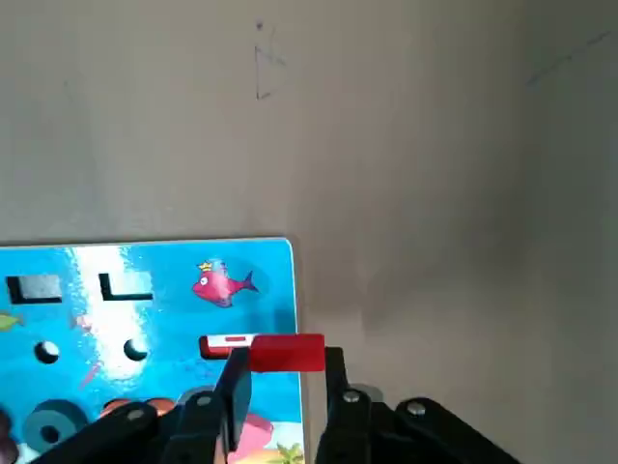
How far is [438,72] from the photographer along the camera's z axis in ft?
0.546

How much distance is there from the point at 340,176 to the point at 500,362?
12.7 centimetres

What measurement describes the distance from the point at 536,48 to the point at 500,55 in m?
0.016

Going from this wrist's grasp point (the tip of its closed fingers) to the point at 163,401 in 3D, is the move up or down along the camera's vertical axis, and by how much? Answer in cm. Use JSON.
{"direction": "down", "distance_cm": 3.3}

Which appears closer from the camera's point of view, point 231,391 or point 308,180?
point 231,391

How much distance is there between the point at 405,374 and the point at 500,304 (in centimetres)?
6.0

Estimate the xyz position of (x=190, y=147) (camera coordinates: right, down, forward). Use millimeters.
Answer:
(-55, -40, 173)

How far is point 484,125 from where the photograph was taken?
0.560 ft

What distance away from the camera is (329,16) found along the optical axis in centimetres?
16.3

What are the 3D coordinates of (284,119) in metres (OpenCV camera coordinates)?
(-0.012, -0.052, 0.171)

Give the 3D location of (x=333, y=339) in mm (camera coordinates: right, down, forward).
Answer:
(12, 54, 191)

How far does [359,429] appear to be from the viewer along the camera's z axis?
8.9 centimetres

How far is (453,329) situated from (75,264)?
19.0cm

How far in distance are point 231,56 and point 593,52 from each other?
161mm

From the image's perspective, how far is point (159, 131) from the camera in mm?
172

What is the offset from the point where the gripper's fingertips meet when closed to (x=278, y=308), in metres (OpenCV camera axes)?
(-0.007, -0.018, 0.028)

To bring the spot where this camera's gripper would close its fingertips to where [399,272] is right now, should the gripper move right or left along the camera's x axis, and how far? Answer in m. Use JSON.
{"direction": "right", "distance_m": 0.052}

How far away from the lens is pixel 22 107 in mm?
171

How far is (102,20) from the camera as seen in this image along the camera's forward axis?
0.164 meters

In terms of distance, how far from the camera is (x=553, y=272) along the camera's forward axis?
0.183 metres

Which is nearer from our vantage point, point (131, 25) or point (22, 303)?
point (131, 25)

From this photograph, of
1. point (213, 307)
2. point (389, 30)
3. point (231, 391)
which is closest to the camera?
point (231, 391)

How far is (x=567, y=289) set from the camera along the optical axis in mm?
185

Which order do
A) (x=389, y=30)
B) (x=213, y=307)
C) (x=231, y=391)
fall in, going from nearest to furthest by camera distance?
(x=231, y=391)
(x=389, y=30)
(x=213, y=307)

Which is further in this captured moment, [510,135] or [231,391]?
[510,135]

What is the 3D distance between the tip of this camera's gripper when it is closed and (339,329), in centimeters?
4.2

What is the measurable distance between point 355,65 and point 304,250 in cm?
8.8
